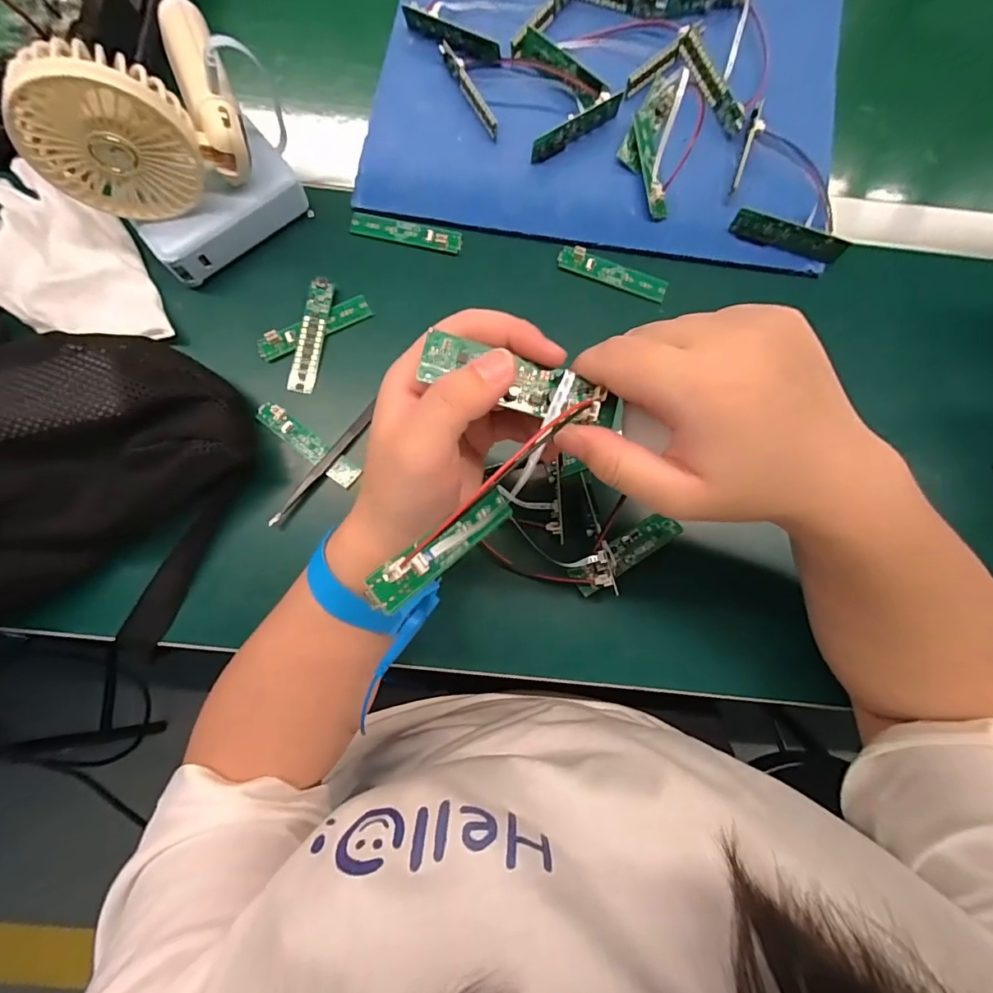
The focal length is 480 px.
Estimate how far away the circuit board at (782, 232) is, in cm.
35.5
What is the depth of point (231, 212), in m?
0.321
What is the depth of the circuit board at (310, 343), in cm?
34.7
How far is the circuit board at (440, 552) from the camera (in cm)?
21.0
